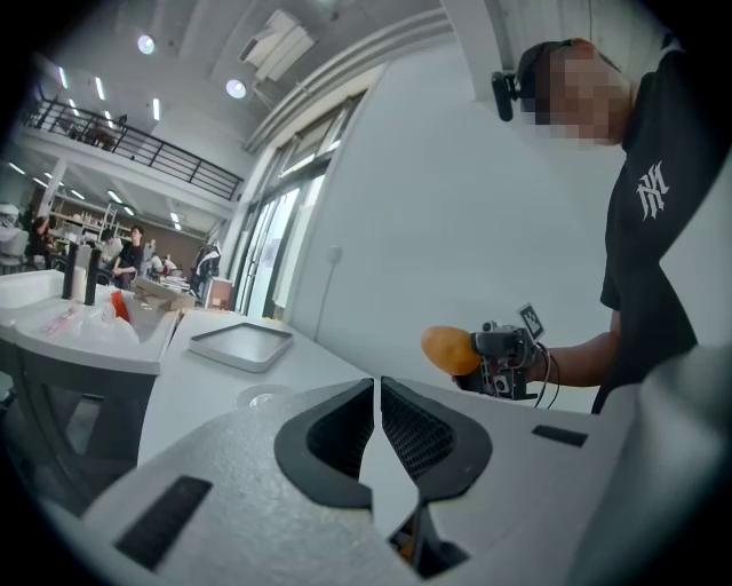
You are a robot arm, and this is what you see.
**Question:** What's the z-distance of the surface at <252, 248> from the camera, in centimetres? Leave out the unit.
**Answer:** 258.8

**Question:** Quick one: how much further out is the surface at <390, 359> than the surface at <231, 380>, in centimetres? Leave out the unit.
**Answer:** 36.9

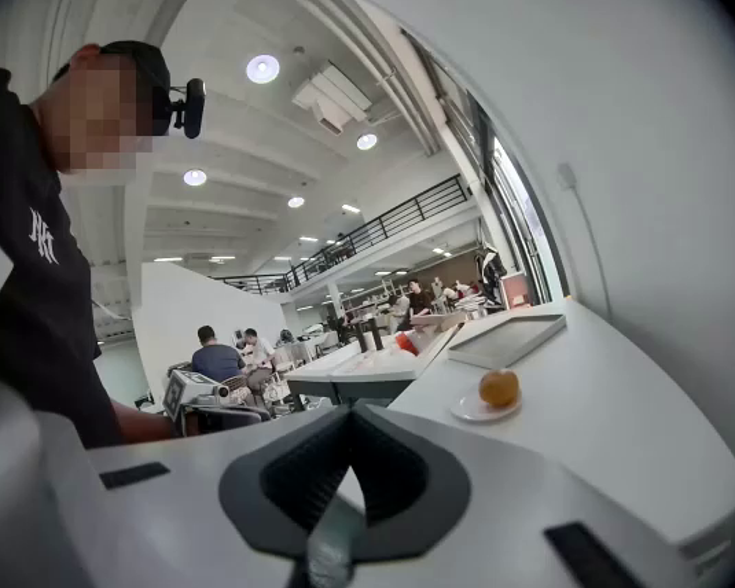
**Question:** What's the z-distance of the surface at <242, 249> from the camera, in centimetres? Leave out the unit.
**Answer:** 615.7

